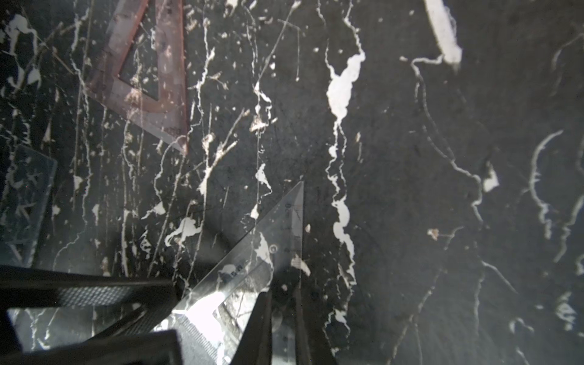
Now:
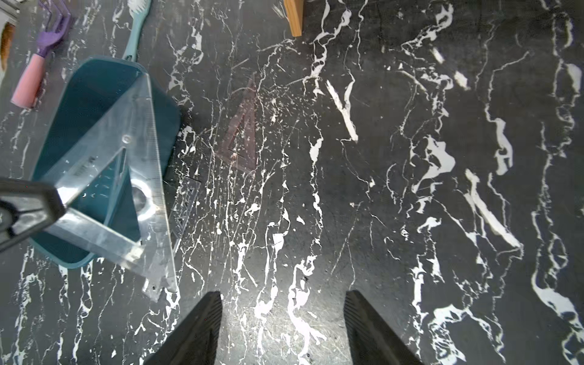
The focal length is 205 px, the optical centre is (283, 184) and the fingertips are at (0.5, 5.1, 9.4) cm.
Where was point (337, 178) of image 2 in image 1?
[399, 164]
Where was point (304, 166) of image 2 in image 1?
[312, 129]
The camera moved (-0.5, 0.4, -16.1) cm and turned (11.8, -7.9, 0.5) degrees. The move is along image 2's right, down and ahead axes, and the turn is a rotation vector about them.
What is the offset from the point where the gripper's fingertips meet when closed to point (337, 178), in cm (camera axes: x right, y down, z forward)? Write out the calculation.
Same point in image 1: (399, 164)
Lens distortion: small
Without the rotation = (399, 164) rotated by (-11.8, 7.9, -0.5) degrees = (440, 205)
Parallax in x = 440 - 337 = 103 px
Pixels from centre = 440 - 283 = 157 px
Depth = (focal length × move right - pixels from centre × move ahead) / parallax = (205 × (-0.5) - 157 × (-16.1)) / 103 = (-102.5 - (-2527.7)) / 103 = 2425.2 / 103 = 23.5 cm
Right of the camera = (x - centre x) × depth / focal length = (337 - 283) × 23.5 / 205 = 6.2 cm
Down from the camera = (y - centre y) × depth / focal length = (178 - 184) × 23.5 / 205 = -0.7 cm
From the fingertips = (right, down, depth) - fingertips = (6.2, -0.7, 23.5) - (0.5, 5.1, 9.4) = (5.7, -5.8, 14.1) cm
Between the fingers? no
